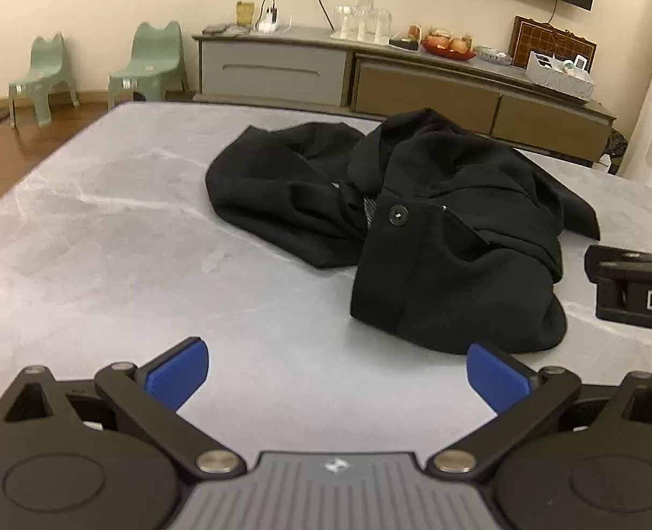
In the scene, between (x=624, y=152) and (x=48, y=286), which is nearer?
(x=48, y=286)

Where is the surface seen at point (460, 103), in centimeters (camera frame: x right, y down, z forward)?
(50.8, -61.1, 137.0)

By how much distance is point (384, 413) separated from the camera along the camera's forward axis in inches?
10.16

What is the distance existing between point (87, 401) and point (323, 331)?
9.17 inches

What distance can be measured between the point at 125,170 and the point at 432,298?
16.15 inches

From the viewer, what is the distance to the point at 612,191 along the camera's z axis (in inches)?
22.74

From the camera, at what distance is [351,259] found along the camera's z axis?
365 millimetres

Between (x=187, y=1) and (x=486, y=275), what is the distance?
1.90 m

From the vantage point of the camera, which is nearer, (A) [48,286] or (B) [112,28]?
(A) [48,286]

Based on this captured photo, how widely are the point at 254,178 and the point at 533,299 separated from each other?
1.010ft

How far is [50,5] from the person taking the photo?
147.3cm

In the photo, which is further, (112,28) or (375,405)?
(112,28)

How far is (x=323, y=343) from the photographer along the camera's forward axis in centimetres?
29.9

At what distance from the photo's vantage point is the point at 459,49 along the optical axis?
135.6 cm

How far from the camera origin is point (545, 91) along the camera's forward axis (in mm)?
1300

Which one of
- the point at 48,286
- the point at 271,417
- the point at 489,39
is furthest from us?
the point at 489,39

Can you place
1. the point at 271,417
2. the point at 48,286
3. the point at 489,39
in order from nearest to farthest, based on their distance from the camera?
the point at 271,417 < the point at 48,286 < the point at 489,39

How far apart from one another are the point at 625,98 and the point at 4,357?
2363 millimetres

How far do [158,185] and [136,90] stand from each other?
138.0 centimetres

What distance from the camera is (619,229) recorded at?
48.3 cm

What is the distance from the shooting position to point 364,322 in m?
0.31

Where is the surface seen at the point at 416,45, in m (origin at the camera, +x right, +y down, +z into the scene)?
(0.339, -0.834, 1.334)

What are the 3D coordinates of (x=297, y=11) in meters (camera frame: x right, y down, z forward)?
(-0.137, -1.120, 1.515)
